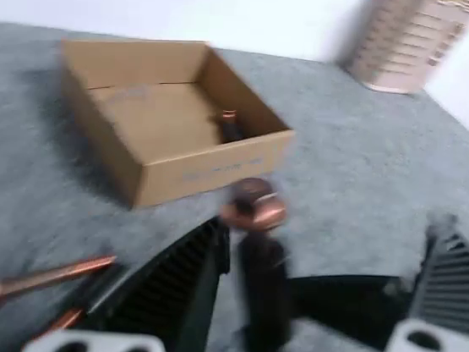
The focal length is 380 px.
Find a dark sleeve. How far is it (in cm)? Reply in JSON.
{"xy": [264, 286], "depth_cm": 12.4}
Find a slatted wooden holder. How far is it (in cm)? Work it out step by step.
Pixel: (414, 29)
Edge pixels: (379, 7), (446, 53)
Size in pixels = √((446 - 379)² + (53 - 7)²) = 81 px
Real size ≈ 13.4 cm
Depth = focal length × real size / size in pixels = 380 × 13.4 / 81 = 62.9 cm
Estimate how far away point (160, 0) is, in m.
0.468
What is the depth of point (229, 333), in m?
0.233
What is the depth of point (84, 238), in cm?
24.0
